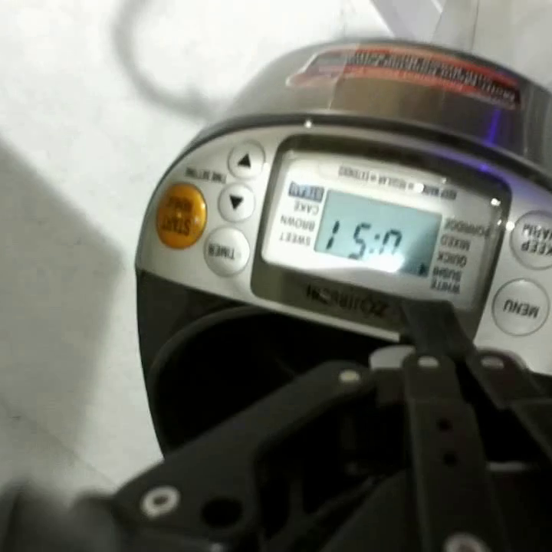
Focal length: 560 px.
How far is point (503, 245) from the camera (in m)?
0.190
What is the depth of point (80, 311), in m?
0.555
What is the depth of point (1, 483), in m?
0.684
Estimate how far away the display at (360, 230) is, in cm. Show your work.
Real span ~ 4.0 cm
Endpoints: (320, 221), (434, 248)
Span in pixels = sqrt((434 - 320)**2 + (248 - 221)**2) = 117 px
Depth = focal length * real span / span in pixels = 560 * 4.0 / 117 = 19.1 cm
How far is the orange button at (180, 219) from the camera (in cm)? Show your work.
Real span ~ 2.4 cm
Endpoints: (178, 249), (184, 183)
Span in pixels = sqrt((184 - 178)**2 + (249 - 183)**2) = 66 px
Depth = focal length * real span / span in pixels = 560 * 2.4 / 66 = 20.4 cm
